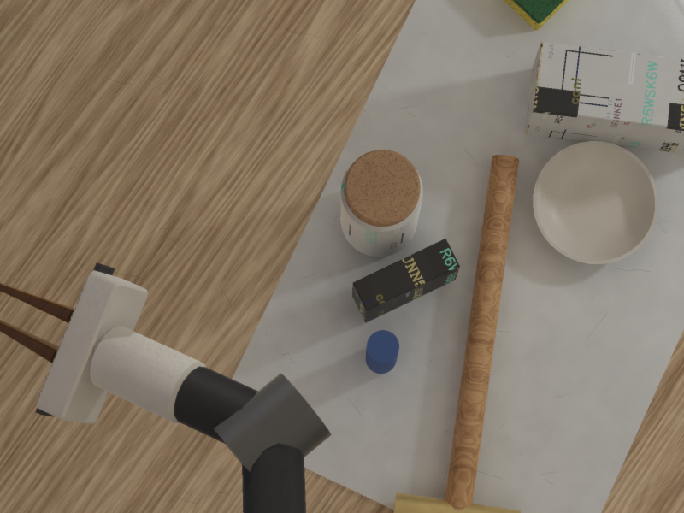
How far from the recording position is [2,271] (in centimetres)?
194.6

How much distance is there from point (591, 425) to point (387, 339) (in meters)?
0.210

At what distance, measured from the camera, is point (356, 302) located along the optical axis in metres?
1.930

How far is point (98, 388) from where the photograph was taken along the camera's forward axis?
1.591 meters

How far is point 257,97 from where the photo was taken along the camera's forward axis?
1.975 meters

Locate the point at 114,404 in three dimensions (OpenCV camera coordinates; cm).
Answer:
(-20.3, 13.2, 192.6)

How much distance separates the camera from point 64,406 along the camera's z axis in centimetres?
156.2

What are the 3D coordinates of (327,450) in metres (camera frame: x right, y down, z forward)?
(-0.013, 0.172, 1.917)

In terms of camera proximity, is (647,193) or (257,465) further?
(647,193)

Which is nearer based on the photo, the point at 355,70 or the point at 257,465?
the point at 257,465

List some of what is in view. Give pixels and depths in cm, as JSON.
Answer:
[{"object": "bowl", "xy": [595, 203], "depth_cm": 195.3}, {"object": "jar", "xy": [380, 203], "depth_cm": 180.5}]

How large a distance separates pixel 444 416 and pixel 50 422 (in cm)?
35.1

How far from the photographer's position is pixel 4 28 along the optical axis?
198.6 centimetres

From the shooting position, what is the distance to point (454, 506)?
6.180 feet

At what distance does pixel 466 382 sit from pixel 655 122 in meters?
0.281

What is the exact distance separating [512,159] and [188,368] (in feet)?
1.663

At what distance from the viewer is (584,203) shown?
1953 mm
